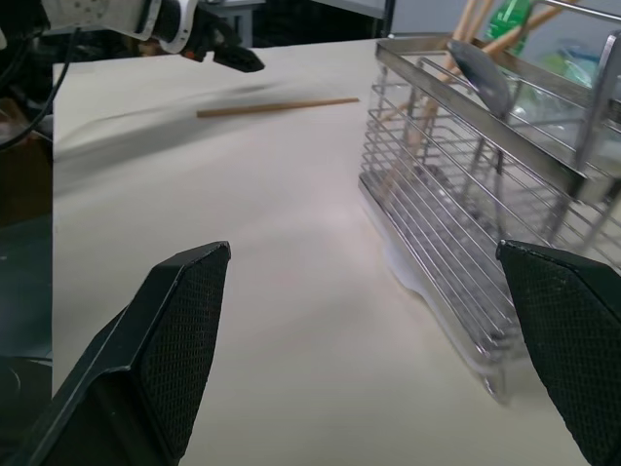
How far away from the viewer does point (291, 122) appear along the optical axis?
487 mm

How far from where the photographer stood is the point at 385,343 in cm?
24.2

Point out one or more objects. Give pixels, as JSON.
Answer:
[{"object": "basket", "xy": [456, 184]}]

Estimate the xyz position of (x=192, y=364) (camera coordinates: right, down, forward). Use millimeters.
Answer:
(-23, 25, 73)

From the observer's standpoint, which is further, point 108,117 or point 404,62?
point 108,117

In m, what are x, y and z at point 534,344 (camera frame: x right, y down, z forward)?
(0.049, 0.024, 0.084)

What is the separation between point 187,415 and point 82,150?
16.49 inches

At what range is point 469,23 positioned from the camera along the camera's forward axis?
30.4 centimetres

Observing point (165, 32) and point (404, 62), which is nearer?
point (404, 62)

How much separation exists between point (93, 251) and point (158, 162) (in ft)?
0.442

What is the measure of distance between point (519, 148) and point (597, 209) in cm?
4.1

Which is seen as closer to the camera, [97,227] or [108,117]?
[97,227]

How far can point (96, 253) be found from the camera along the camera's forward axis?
29.2 centimetres

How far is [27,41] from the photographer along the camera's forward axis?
0.345 meters

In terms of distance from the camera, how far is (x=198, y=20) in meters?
0.444

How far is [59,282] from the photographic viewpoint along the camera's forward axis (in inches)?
10.57

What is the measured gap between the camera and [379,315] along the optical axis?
25.9 cm
